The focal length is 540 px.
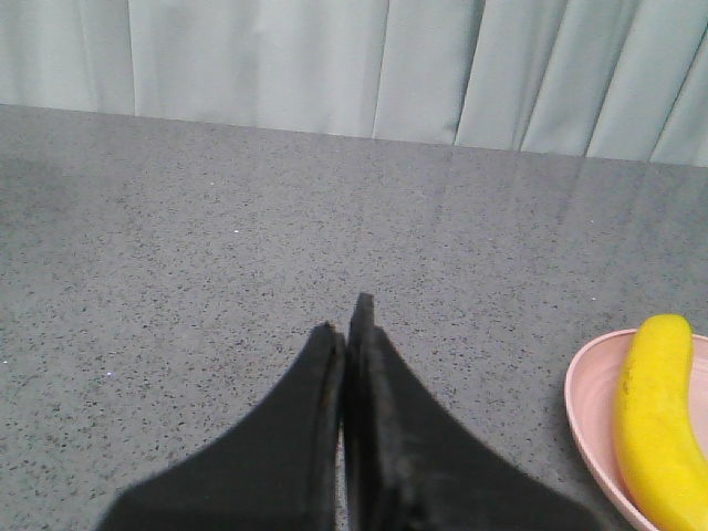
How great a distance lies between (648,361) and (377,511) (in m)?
0.324

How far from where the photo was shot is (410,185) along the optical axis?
0.630m

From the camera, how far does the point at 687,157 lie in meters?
0.784

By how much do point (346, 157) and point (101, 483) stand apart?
47.6 centimetres

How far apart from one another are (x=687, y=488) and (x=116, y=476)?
28.8 centimetres

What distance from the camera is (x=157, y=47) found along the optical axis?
681mm

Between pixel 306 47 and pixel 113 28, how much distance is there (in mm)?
236

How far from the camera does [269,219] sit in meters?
0.529

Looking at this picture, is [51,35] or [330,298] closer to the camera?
[330,298]

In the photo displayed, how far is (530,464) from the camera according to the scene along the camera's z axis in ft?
1.041

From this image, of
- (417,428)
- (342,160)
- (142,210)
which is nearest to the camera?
(417,428)

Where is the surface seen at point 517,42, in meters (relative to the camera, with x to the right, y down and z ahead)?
(0.203, -0.248, 0.683)

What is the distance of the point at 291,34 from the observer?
67.6 cm

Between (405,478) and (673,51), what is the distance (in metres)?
0.798

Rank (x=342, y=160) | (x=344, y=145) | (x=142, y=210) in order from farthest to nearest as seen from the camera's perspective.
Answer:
(x=344, y=145), (x=342, y=160), (x=142, y=210)

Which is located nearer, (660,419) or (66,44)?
(660,419)

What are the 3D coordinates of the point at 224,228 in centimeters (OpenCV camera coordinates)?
(-12.2, -1.2, 50.4)

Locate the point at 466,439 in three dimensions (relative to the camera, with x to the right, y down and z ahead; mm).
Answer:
(15, 27, 75)

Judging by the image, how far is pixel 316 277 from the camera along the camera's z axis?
0.455m

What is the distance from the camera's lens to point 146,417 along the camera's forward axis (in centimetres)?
31.8

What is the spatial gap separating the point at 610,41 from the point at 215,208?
54.2 cm

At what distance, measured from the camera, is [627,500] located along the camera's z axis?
27.2 cm

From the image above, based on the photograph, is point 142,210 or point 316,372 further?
point 142,210
